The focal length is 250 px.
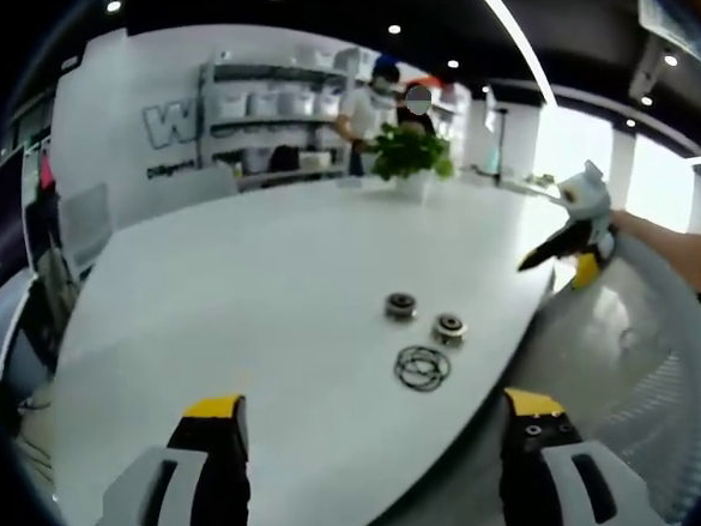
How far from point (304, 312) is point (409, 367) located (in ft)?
0.502

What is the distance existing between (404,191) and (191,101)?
2.328 metres

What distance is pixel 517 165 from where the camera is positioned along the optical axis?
3.978m

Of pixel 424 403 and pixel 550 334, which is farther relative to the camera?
pixel 550 334

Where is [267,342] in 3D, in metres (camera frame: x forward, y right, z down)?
(0.273, -0.096, 0.090)

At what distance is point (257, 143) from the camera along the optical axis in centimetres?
238.8

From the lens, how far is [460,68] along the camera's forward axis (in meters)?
3.445

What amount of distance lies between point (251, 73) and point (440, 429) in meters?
2.752

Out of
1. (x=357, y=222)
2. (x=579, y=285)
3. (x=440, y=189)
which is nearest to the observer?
(x=579, y=285)

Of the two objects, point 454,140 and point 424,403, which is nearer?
point 424,403

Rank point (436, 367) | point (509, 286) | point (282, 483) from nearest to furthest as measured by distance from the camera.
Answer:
point (282, 483) → point (436, 367) → point (509, 286)

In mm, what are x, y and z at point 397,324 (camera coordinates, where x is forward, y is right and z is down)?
(306, 58, 76)

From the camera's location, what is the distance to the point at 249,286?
378 mm

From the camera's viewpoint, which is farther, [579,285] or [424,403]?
[579,285]

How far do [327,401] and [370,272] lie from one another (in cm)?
25.1

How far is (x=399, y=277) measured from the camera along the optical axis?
16.23 inches

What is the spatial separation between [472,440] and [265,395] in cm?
19.7

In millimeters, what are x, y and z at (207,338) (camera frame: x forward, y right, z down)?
(271, -179, 90)

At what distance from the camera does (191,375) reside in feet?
0.708

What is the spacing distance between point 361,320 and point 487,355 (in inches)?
6.31

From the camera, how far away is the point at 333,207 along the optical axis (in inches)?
31.96

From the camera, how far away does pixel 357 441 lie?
169 millimetres

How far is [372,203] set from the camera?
878mm
